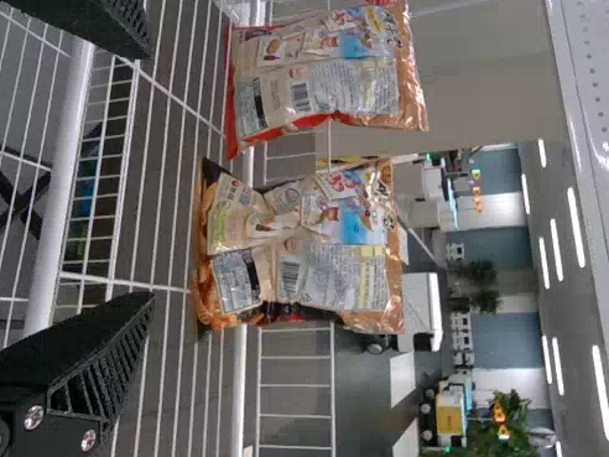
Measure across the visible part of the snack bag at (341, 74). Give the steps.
Real span ≈ 19.8 cm
Endpoints: (228, 92), (414, 64)
Apparent span = sqrt((414 - 228)^2 + (92 - 64)^2) = 188 px
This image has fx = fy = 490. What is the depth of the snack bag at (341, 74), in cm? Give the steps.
Distance from the camera = focal length * real span / apparent span = 490 * 19.8 / 188 = 51.6 cm
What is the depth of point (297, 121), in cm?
48.7
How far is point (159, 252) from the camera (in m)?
0.40
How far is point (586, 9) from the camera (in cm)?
50.6
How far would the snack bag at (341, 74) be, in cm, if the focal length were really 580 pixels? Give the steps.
Distance from the camera = focal length * real span / apparent span = 580 * 19.8 / 188 = 61.1 cm
